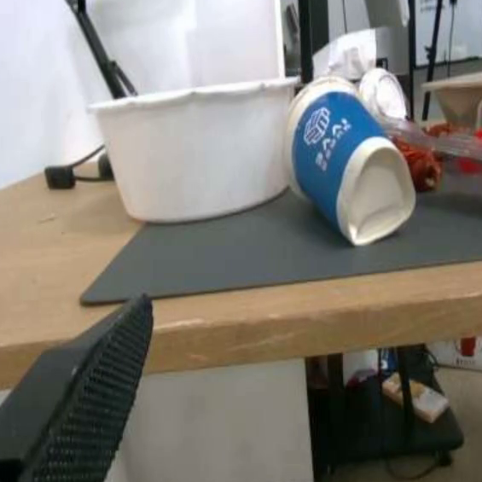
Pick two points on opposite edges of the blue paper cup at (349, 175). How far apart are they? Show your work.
Actual span: about 12.3 cm
Edges: (295, 97), (389, 233)
Apparent span = sqrt((389 - 295)^2 + (233 - 97)^2) = 165 px
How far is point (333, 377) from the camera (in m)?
1.11
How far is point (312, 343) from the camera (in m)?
0.23
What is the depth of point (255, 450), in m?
1.02
